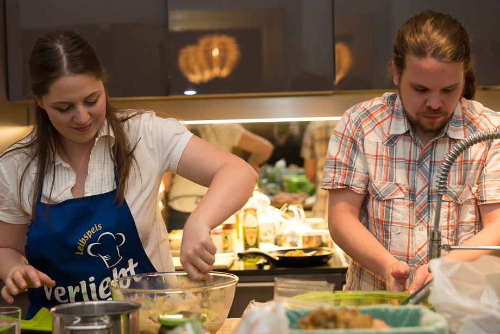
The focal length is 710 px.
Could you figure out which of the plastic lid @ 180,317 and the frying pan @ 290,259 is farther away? The frying pan.
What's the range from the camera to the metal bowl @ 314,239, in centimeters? Approximately 254.3 cm.
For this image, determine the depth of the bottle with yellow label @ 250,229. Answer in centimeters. Approximately 251.1 cm.
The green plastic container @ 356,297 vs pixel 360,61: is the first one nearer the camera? Yes.
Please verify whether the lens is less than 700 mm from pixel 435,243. No.
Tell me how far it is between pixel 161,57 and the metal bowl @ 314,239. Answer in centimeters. Approximately 83.5 cm.
